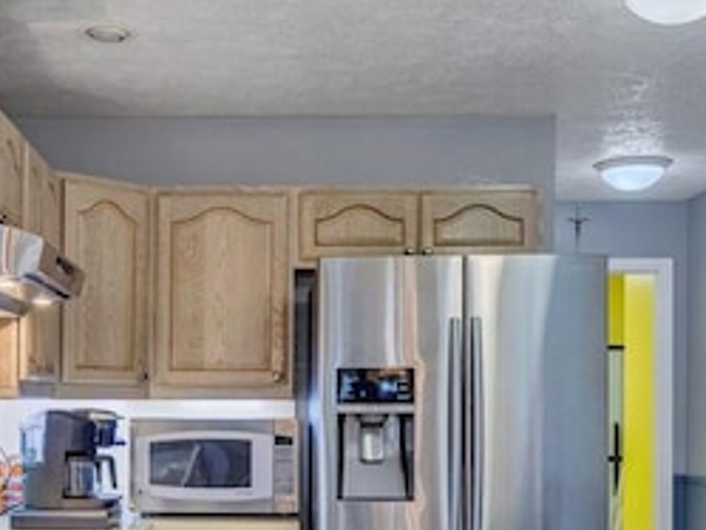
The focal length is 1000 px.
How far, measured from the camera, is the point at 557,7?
3.21m

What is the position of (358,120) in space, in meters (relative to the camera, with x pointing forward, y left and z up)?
(4.31, -0.01, 0.59)

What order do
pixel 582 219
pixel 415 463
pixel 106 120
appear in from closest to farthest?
pixel 415 463, pixel 106 120, pixel 582 219

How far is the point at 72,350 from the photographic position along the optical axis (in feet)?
12.0

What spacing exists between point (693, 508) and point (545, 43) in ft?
10.7

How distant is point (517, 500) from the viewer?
3.28m

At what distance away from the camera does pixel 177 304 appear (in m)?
3.82

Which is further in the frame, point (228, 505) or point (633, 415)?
point (633, 415)

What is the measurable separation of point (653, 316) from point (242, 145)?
9.65ft

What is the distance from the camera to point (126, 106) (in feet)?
13.4

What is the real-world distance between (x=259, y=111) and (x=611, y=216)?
8.87 ft

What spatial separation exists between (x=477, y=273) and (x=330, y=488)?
0.85m

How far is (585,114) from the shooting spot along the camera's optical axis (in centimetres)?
438

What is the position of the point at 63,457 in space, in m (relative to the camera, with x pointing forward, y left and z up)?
(3.13, 0.94, -0.63)

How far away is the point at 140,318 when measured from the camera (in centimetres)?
379

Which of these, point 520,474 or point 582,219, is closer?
point 520,474

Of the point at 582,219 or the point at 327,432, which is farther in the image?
the point at 582,219

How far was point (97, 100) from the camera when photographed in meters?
3.99

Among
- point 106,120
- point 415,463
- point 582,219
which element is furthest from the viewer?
point 582,219

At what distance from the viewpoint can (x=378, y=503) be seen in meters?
3.25

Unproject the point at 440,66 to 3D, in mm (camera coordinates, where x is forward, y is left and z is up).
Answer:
(3715, -294, 689)

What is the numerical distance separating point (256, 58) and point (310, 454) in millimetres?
1384

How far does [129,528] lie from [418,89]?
6.46ft
